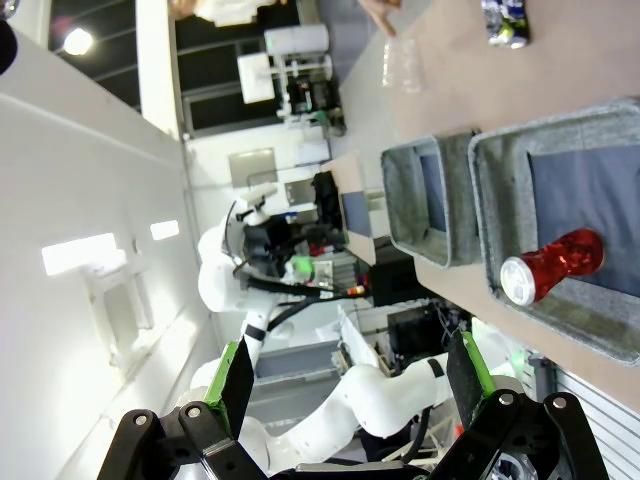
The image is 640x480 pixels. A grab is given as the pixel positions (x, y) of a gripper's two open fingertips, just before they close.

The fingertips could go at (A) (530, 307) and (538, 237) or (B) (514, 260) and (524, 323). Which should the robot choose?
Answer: A

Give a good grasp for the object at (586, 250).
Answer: [[530, 241], [545, 308]]

